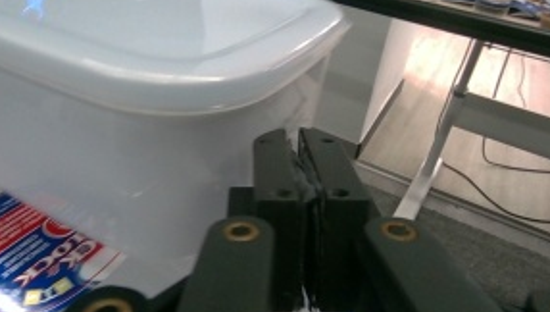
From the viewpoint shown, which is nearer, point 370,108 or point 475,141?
point 370,108

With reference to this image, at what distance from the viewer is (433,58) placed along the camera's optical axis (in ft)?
8.932

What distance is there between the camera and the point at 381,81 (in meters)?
1.669

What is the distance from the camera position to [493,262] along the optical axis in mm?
1408

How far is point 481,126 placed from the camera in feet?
4.923

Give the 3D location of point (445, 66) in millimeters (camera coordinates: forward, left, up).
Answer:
(2658, -1070, 565)

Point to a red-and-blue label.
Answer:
(18, 259)

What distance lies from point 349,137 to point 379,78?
0.279 m

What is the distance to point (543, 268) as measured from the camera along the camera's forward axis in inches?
56.02

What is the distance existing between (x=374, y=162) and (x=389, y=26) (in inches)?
22.84

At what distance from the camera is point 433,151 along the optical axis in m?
1.619

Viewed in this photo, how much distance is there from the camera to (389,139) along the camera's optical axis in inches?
75.06

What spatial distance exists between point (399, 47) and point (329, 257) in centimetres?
178.8

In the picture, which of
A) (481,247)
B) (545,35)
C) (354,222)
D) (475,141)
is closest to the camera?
(354,222)

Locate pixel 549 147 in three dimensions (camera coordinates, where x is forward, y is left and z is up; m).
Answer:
(1.444, -0.923, 0.030)

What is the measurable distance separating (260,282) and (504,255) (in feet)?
5.295

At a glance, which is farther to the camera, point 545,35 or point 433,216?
point 433,216

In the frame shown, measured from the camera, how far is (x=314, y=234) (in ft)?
0.276
